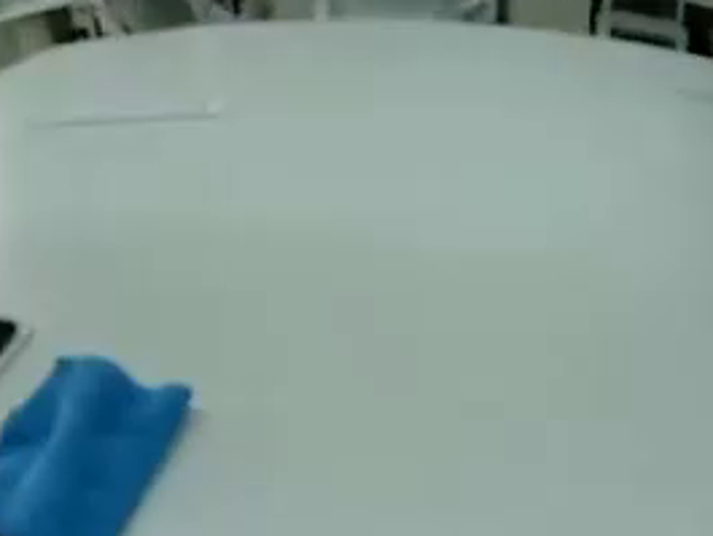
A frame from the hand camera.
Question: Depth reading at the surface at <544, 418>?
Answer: 9.8 inches

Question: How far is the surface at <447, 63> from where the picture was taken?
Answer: 30.8 inches

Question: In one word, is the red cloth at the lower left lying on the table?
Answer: Blue

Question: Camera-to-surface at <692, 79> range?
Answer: 31.7 inches

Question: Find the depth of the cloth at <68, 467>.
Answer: 7.9 inches

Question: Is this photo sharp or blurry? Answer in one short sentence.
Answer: The photo is rather blurry.

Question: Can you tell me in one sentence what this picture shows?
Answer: It shows a mostly bare, pale tabletop with a piece of fabric at the lower left, the corner of a dark-and-white object at the left edge, and furniture in the background.

